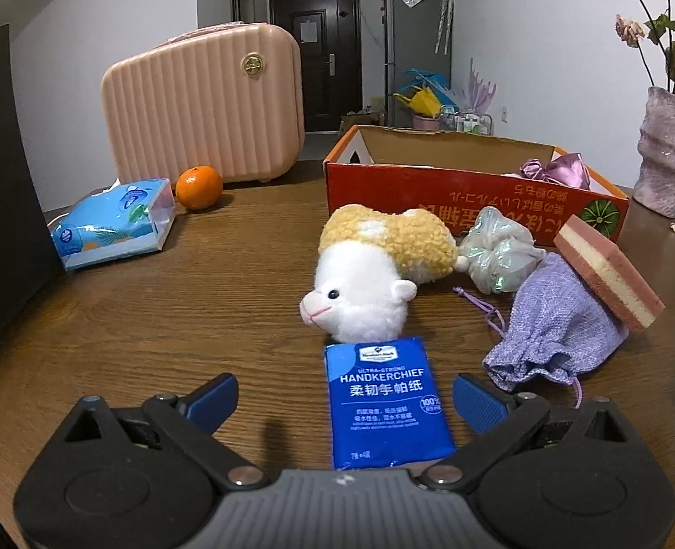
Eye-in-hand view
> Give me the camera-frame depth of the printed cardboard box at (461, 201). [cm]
About 30.2 cm
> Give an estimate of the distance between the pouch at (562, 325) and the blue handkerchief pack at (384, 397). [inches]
About 4.5 in
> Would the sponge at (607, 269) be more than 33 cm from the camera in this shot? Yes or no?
No
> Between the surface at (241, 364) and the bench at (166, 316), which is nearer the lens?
The surface at (241, 364)
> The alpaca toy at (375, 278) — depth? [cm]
About 19.6 cm
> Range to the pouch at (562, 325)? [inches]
About 6.6 in
